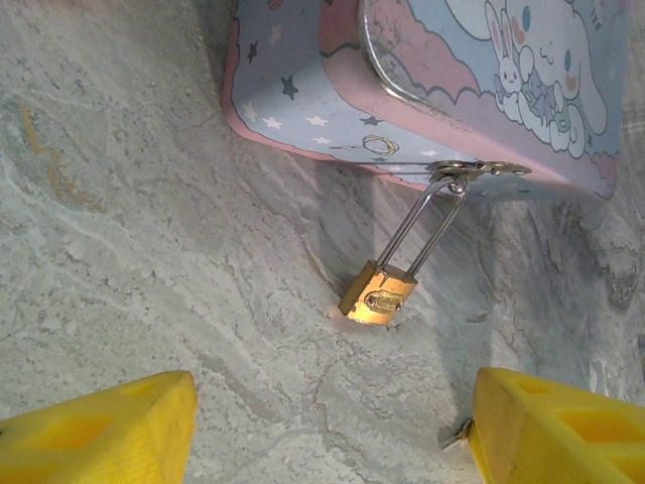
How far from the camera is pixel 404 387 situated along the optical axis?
0.687ft

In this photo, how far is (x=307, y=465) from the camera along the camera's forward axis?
170mm

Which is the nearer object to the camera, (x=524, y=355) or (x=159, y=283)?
(x=159, y=283)

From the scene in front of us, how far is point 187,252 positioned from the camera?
135 mm

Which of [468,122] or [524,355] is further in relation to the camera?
[524,355]

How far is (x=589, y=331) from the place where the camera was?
0.382 meters

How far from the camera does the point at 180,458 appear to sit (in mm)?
86

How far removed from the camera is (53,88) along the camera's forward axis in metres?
0.110

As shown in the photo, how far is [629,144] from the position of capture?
44.8cm

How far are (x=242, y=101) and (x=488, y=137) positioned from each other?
0.078 m

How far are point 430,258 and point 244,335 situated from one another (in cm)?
11.7

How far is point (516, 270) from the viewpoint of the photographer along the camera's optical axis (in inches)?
11.18

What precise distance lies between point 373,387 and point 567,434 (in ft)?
0.457

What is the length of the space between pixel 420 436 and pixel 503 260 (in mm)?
129

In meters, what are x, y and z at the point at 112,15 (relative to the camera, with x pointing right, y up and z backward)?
(-0.065, 0.069, -0.118)

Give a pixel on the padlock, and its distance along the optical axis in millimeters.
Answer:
[378, 295], 168 millimeters

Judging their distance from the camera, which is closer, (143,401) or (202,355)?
(143,401)

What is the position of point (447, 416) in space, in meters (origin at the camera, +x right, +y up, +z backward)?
(0.072, -0.104, -0.235)
